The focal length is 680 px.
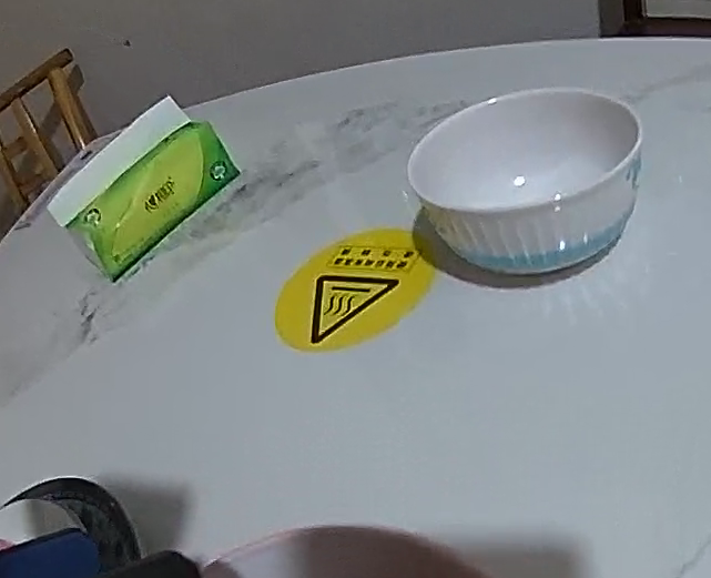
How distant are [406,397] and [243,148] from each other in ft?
1.27

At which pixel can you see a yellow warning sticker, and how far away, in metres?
(352, 298), 0.385 metres

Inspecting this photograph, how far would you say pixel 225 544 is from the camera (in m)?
0.29

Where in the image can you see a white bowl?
[527,180]

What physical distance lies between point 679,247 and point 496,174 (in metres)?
0.11

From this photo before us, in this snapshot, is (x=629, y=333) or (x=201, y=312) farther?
(x=201, y=312)

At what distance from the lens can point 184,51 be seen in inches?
55.51

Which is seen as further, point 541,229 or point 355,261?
point 355,261

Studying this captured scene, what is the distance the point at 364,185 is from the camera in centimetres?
47.9

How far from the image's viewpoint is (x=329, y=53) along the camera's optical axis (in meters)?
1.30

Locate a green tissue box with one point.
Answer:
[150, 191]

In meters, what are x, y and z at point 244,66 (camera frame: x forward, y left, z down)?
(1.385, 0.252, -0.476)

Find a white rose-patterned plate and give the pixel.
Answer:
(28, 524)

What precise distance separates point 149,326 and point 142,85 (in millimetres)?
1220

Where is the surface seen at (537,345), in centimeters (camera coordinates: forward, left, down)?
(30.6, -8.3, 2.5)

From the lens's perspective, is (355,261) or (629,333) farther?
(355,261)

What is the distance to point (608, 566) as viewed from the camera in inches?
8.42

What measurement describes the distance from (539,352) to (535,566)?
106 mm

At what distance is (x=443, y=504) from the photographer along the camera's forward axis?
0.26m

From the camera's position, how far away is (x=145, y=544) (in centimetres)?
31.6

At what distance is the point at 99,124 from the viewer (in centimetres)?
163.0
